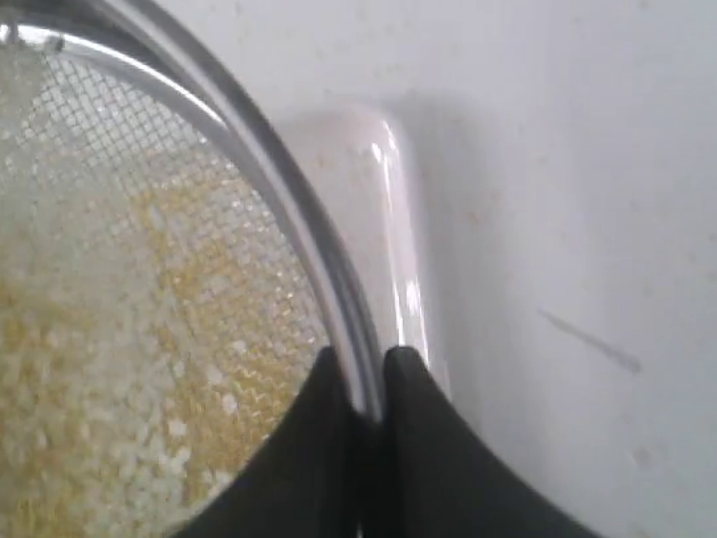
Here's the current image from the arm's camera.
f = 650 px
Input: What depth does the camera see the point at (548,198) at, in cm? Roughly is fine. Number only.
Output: 23
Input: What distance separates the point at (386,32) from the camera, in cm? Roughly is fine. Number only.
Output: 26
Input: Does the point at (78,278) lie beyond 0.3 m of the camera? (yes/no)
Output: No
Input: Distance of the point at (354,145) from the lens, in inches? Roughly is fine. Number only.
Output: 10
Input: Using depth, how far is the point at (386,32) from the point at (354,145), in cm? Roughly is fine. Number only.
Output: 5
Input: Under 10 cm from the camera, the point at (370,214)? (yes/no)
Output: No
